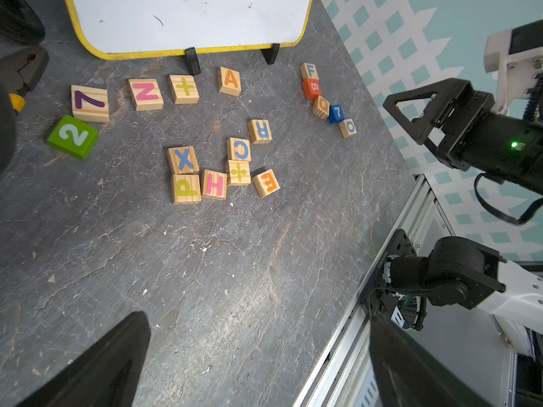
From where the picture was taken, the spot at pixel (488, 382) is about 59.9cm away.
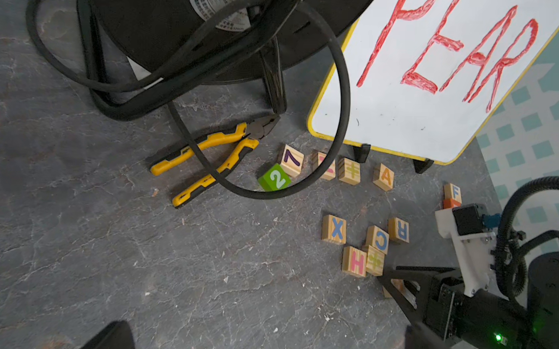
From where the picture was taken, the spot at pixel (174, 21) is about 22.8cm away.
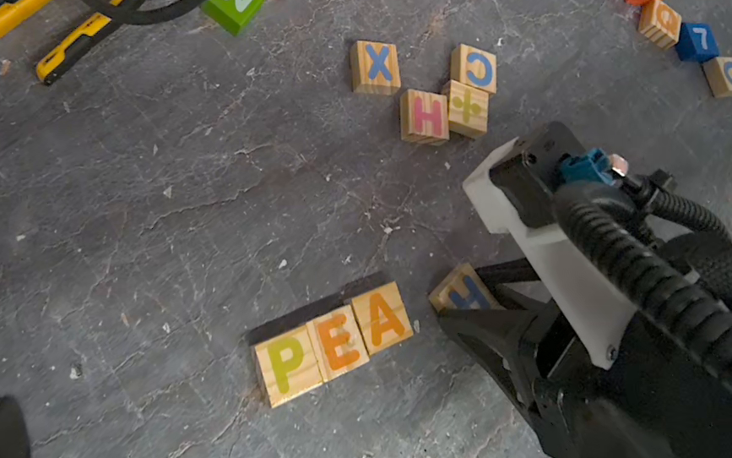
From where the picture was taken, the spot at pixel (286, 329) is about 32.4cm away.
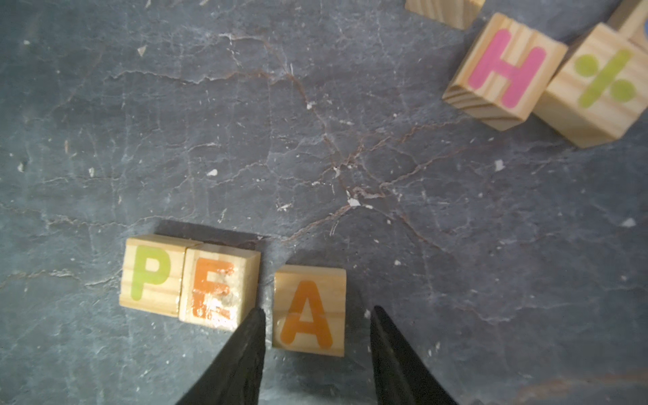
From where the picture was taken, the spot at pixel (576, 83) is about 8.5cm away.
